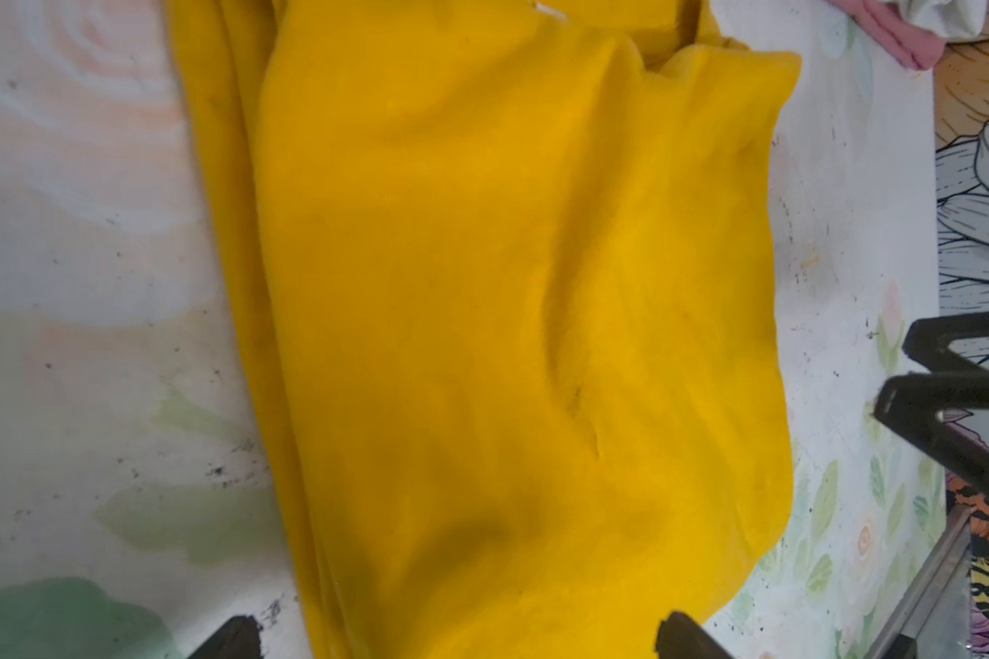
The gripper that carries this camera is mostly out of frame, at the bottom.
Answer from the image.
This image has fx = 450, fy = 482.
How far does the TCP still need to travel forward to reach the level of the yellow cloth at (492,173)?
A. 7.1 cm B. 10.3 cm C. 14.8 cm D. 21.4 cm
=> A. 7.1 cm
